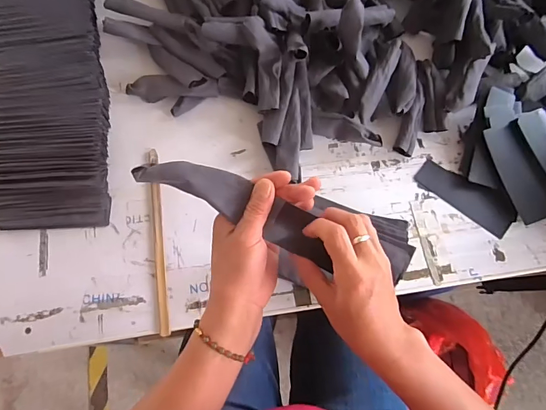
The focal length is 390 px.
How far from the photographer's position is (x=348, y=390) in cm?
57.0

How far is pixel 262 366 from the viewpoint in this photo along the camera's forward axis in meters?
0.593

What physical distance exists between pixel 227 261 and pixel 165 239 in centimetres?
22.8

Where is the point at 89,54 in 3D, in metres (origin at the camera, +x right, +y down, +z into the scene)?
(-0.285, -0.233, 0.599)

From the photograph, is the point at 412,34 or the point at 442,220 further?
the point at 412,34

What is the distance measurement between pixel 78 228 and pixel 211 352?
31.6cm

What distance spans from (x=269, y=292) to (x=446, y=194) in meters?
0.367

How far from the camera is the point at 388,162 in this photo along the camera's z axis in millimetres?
622

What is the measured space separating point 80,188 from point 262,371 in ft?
1.238

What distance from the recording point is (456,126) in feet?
2.137

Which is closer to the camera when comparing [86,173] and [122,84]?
[86,173]

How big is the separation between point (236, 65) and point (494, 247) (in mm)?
480

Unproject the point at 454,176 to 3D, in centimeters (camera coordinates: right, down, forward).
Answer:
(27.8, -4.3, 61.8)

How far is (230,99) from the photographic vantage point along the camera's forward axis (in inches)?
24.83

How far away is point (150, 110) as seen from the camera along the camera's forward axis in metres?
0.621

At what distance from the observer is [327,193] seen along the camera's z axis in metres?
0.595

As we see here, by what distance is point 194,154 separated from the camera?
60.3 centimetres

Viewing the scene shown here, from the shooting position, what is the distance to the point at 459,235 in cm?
58.6

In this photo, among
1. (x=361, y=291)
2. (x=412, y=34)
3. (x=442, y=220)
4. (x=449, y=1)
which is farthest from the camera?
(x=412, y=34)

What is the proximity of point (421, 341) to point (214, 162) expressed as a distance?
376mm

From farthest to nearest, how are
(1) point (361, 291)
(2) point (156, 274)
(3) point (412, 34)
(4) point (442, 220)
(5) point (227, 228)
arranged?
(3) point (412, 34), (4) point (442, 220), (2) point (156, 274), (5) point (227, 228), (1) point (361, 291)

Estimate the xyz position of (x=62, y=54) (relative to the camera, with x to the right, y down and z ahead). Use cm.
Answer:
(-32.4, -23.1, 59.1)

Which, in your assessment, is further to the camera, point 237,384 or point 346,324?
point 237,384
